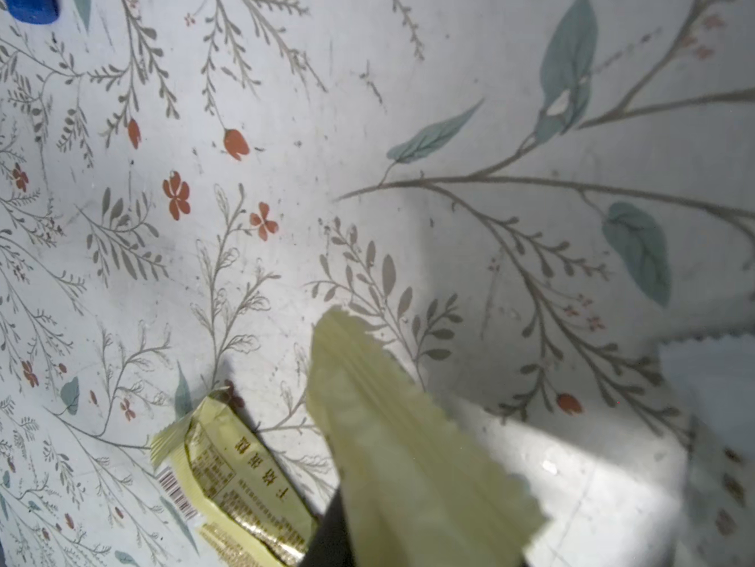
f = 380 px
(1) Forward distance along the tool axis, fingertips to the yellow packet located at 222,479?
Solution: Roughly 28 millimetres.
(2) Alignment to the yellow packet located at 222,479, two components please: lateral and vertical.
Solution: Move 72 millimetres left and 46 millimetres down.
